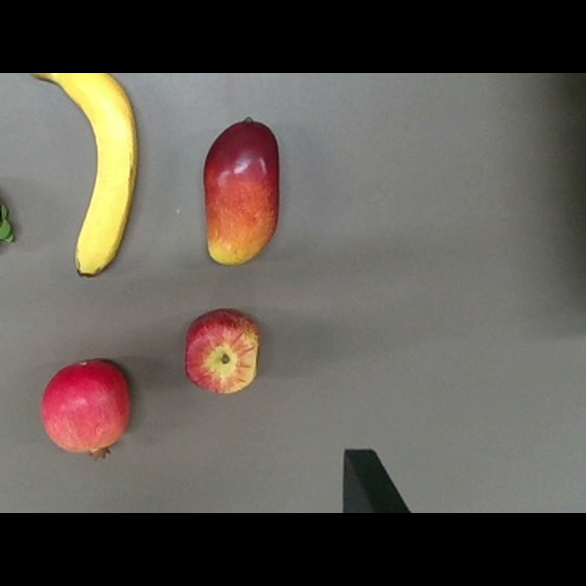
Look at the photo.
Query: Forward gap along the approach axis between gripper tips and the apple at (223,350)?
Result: About 13.9 inches
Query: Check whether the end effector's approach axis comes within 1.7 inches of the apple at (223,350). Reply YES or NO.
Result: NO
